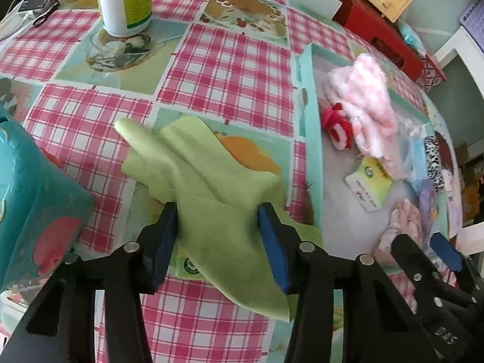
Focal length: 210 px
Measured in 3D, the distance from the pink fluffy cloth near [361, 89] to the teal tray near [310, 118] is seventy-one millimetres.
